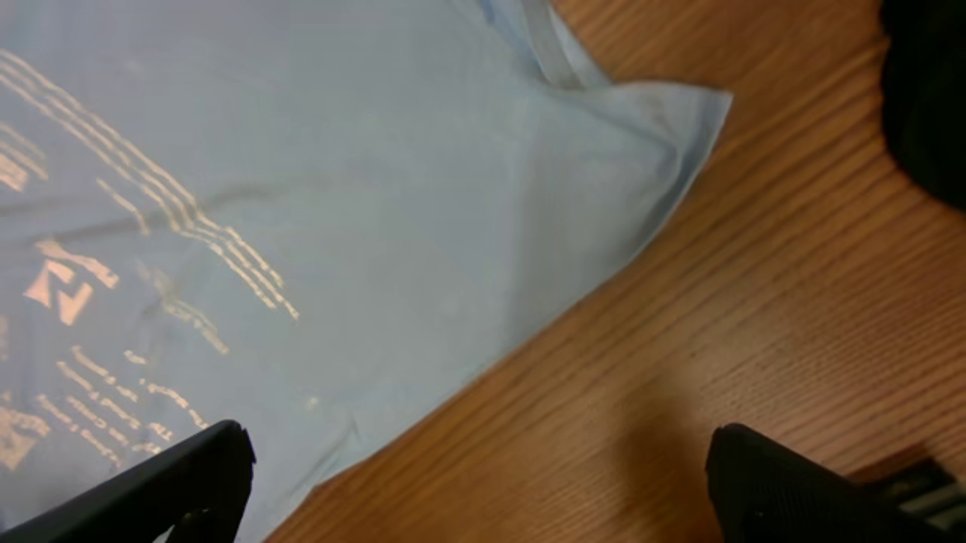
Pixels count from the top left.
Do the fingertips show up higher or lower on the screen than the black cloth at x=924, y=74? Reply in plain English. The fingertips are lower in the image.
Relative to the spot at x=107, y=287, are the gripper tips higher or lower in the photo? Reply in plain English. The gripper tips are lower in the photo.
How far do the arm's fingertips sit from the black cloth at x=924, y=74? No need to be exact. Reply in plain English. The black cloth at x=924, y=74 sits 25 cm from the gripper's fingertips.
